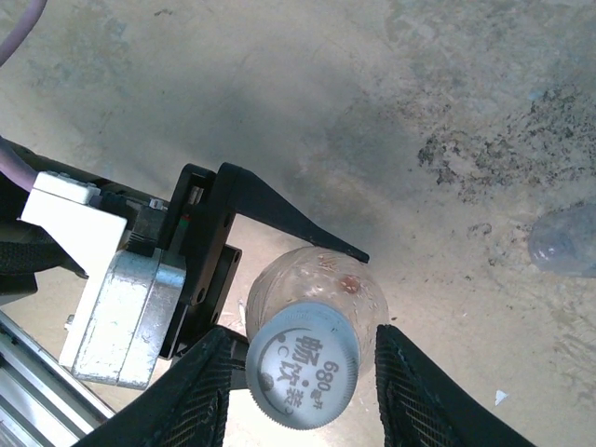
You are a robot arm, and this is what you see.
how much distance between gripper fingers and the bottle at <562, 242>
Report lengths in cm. approximately 29.7 centimetres
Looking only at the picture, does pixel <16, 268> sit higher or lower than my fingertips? higher
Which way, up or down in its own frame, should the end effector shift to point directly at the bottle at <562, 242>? down
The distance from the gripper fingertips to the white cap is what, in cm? approximately 0.4 centimetres
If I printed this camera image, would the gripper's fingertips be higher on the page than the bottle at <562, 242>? no
